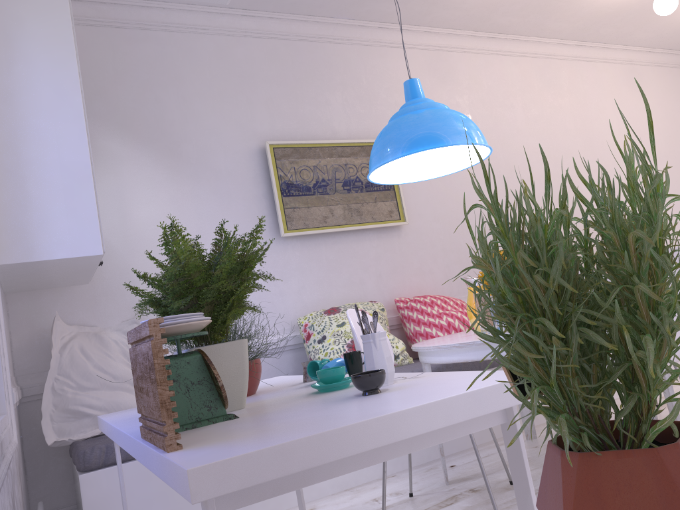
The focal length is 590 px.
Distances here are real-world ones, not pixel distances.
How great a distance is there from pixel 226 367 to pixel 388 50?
140 inches

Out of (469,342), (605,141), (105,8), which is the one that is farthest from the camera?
(605,141)

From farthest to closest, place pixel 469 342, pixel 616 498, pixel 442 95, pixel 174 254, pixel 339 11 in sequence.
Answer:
pixel 442 95 → pixel 339 11 → pixel 469 342 → pixel 174 254 → pixel 616 498

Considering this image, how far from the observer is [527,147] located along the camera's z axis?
16.2 ft

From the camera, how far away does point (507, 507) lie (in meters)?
2.22

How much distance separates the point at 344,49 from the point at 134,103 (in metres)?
1.59

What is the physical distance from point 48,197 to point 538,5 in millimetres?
3903

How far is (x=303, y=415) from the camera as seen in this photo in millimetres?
1183

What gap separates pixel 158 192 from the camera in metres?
3.47

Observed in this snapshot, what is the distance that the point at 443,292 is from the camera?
426cm

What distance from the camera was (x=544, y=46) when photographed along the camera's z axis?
5241 mm

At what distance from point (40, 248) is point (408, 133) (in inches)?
60.0

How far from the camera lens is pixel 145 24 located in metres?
3.62

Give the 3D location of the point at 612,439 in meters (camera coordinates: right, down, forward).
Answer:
(0.18, 0.12, 0.39)

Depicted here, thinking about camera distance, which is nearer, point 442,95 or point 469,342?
point 469,342

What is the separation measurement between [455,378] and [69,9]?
88.9 inches

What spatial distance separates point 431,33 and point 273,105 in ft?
5.08

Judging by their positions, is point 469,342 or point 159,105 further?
point 159,105

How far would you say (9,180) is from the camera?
2.27m

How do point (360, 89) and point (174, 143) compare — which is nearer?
point (174, 143)

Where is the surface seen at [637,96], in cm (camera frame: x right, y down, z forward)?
(291, -155, 576)

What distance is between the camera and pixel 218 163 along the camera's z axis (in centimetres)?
368

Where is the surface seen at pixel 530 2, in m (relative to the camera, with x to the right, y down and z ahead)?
(1.45, -1.93, 4.49)
